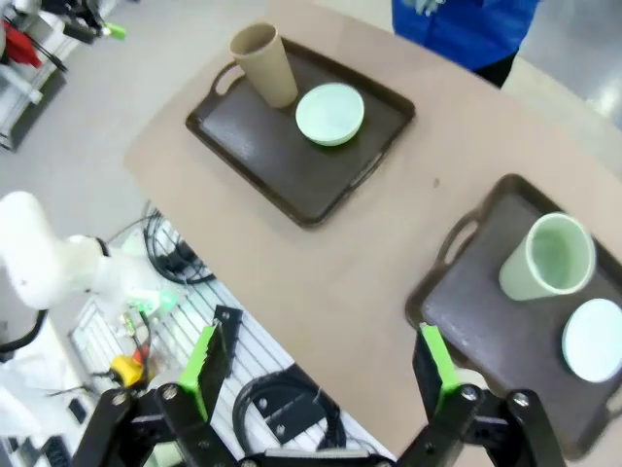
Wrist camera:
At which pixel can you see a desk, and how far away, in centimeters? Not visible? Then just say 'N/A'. <320, 263>, 55.4 cm
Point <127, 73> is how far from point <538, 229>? Approx. 280.4 cm
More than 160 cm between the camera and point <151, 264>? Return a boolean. False
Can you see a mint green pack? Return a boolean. False
